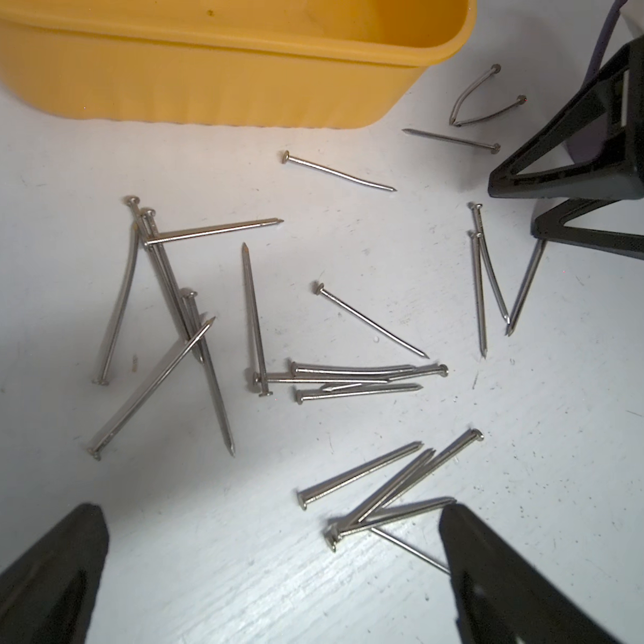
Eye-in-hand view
Question: Left or right of the gripper: the storage box at (202, 83)?
Answer: Left.

Question: How far must you still advance to be level with the storage box at (202, 83)? Report lengths in millimeters.
Answer: 127 mm.

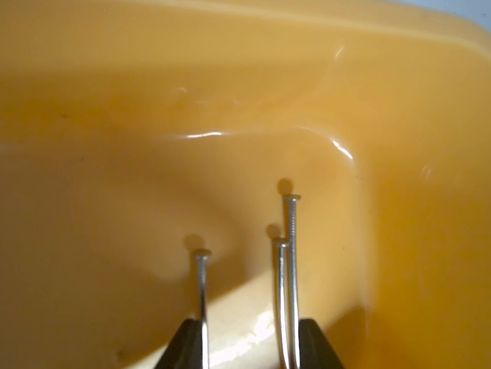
Question: Left or right of the gripper: the shallow yellow plastic storage box at (486, 143)?
Answer: Right.

Question: How far must you still advance to be level with the shallow yellow plastic storage box at (486, 143)? Report lengths in millimeters.
Answer: 17 mm.

